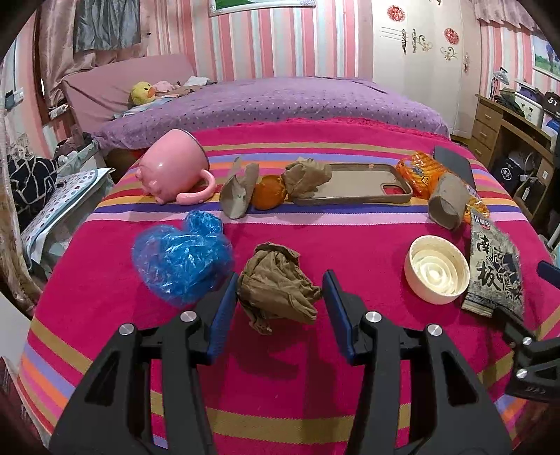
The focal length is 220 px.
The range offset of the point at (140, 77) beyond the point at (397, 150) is 105 centimetres.
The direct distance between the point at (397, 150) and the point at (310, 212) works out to 22 centimetres.
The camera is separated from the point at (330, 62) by 212 centimetres.
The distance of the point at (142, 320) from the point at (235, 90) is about 146 centimetres.
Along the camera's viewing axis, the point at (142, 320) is 13 centimetres out.
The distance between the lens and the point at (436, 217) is 19 centimetres.
